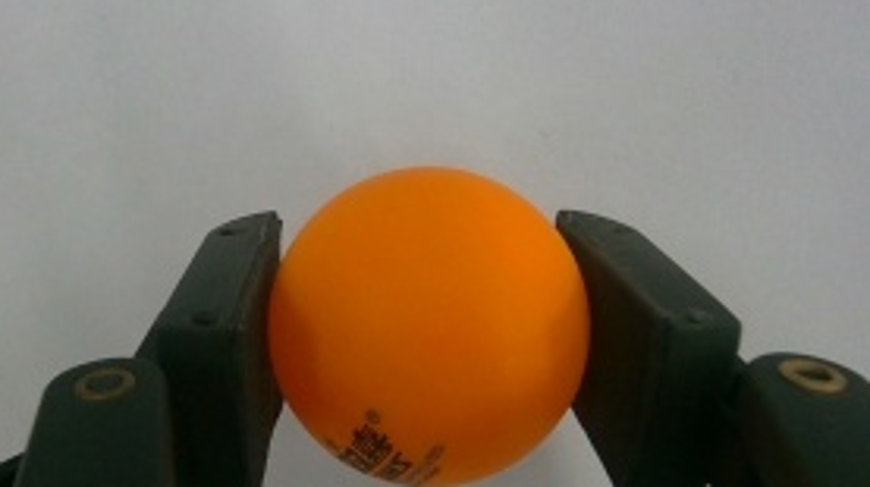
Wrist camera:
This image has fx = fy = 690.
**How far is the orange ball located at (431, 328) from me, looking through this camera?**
Approximately 8.0 cm.

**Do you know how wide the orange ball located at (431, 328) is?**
Approximately 4.1 cm.

